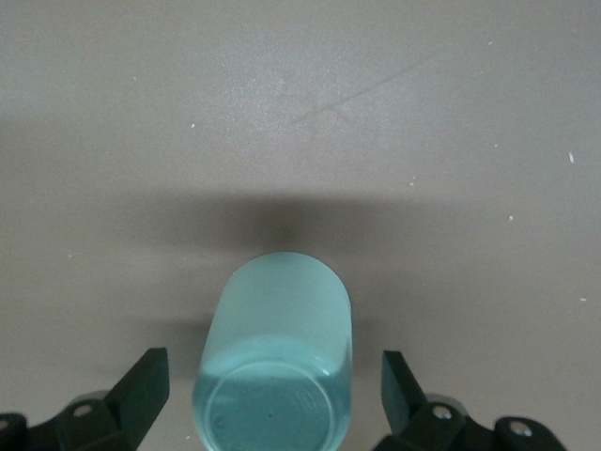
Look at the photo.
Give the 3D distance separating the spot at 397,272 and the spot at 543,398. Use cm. ~11.8 cm.
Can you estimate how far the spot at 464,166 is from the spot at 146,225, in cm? ~17.2 cm.
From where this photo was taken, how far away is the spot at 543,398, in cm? ~21.2 cm.
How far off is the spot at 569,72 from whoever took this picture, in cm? ~18.1 cm.
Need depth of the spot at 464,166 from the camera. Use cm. ~18.9 cm.
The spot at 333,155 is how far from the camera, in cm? ~18.9 cm.
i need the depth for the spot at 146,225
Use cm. ~19.6 cm.
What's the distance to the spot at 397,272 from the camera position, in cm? ~19.9 cm.
